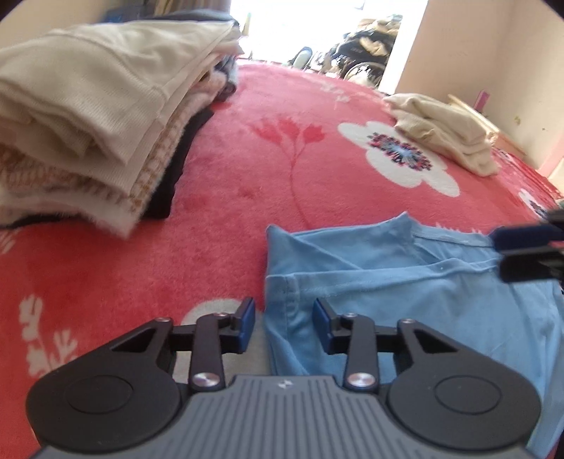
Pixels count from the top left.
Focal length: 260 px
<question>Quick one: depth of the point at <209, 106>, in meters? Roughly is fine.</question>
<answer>0.34 meters</answer>
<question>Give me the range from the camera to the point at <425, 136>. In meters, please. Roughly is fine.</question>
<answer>0.46 meters</answer>
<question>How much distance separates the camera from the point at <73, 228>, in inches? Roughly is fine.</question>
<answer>7 inches</answer>
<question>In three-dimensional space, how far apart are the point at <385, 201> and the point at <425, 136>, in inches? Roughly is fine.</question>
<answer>12 inches</answer>
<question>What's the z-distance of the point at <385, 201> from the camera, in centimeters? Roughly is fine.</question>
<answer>28 centimeters</answer>
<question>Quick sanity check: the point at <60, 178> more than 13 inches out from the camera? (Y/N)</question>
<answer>N</answer>
